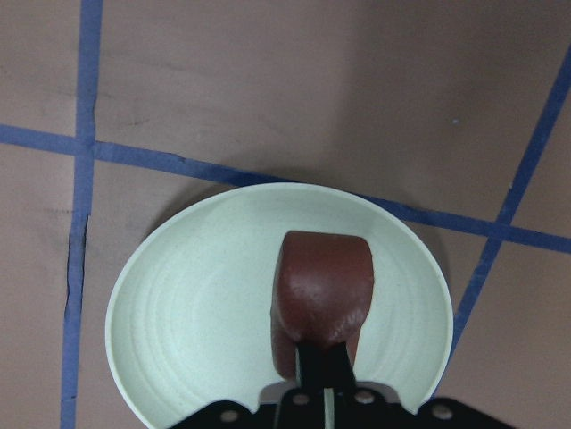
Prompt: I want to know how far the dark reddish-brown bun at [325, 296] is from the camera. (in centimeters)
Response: Maybe 13.7cm.

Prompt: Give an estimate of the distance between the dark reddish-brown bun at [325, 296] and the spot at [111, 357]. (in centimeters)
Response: Around 15.8cm, point to point.

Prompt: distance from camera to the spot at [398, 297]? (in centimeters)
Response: Around 25.4cm.

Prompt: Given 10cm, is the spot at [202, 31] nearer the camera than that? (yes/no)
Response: no

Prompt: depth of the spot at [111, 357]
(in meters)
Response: The depth is 0.234m.

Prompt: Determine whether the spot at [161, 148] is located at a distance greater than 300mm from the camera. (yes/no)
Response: no

